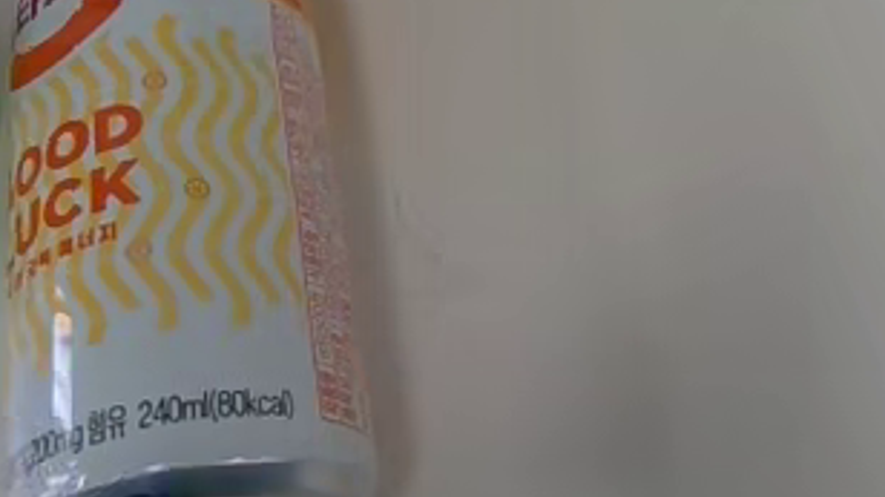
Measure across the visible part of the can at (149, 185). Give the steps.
Physical size: about 5.0 cm
Edge pixels: (8, 187), (333, 183)
Size in pixels = sqrt((333 - 8)^2 + (187 - 183)^2) = 325 px
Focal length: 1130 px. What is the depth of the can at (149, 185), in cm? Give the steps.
Depth = focal length * physical size / size in pixels = 1130 * 5.0 / 325 = 17.4 cm
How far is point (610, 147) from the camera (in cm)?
22.1
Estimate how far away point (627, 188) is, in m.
0.217
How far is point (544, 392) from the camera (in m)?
0.200
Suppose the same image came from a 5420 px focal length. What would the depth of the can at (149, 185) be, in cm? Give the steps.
Depth = focal length * physical size / size in pixels = 5420 * 5.0 / 325 = 83.4 cm
